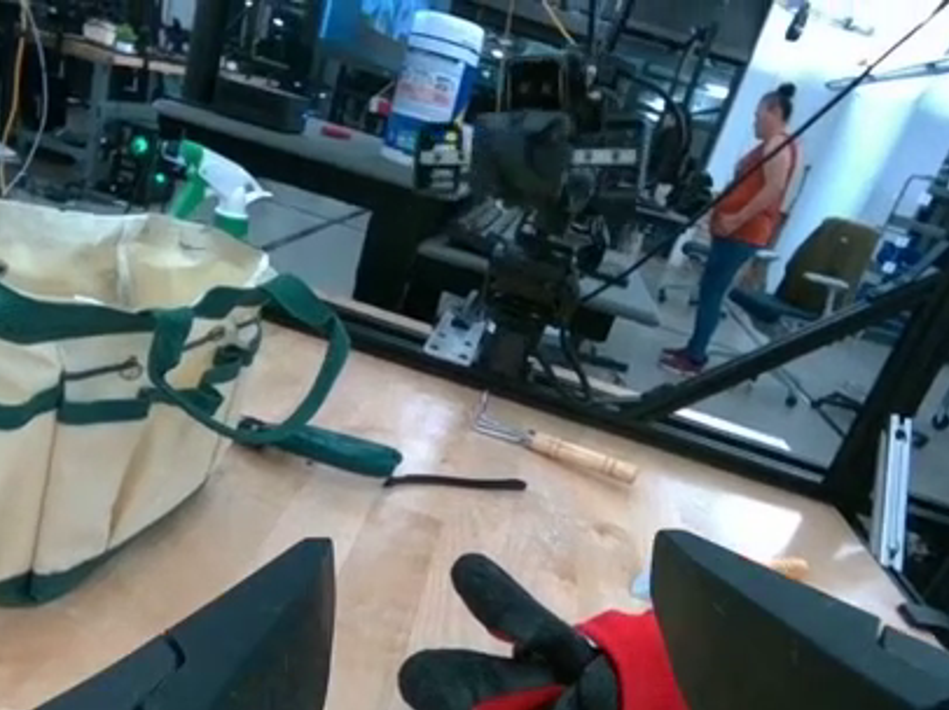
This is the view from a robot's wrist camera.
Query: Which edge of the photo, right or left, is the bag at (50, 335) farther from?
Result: right
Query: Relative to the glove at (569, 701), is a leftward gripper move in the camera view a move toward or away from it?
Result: away from
